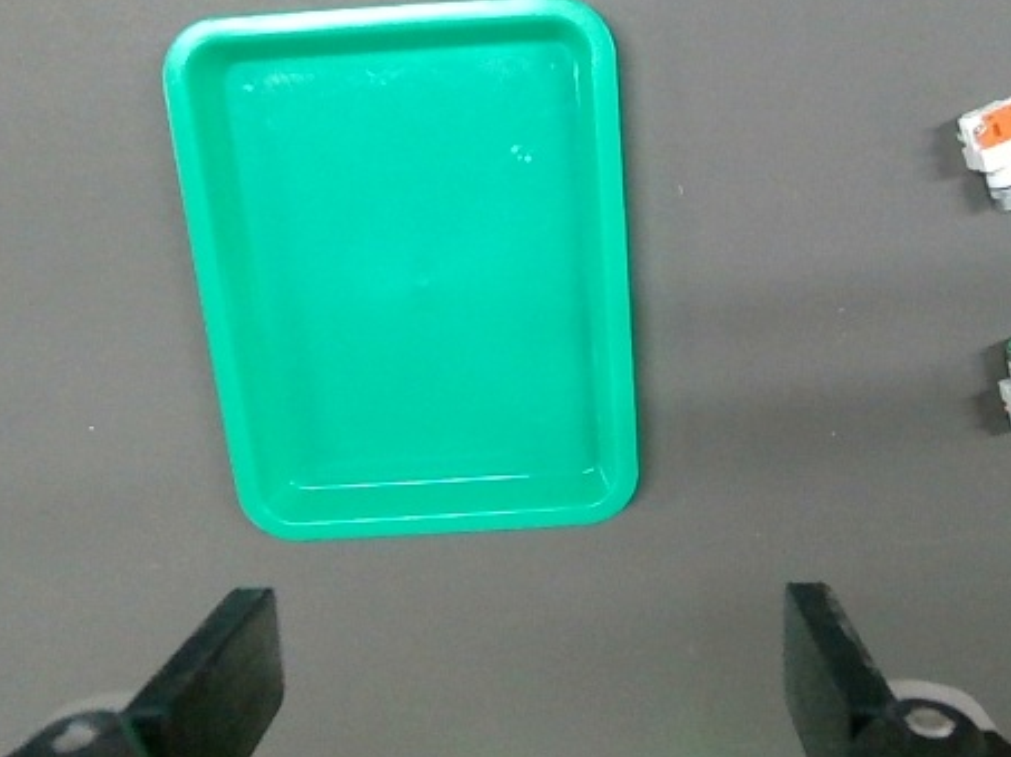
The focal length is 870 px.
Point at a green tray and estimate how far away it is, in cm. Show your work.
Pixel: (407, 264)
Endpoints: (386, 8), (420, 534)
Span in the image = sqrt((420 - 386)**2 + (534 - 8)**2) = 527 px
Real span ~ 33.2 cm
Depth = focal length * real span / span in the image = 870 * 33.2 / 527 = 54.8 cm
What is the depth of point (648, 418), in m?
0.584
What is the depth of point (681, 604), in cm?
62.1
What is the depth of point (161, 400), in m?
0.579
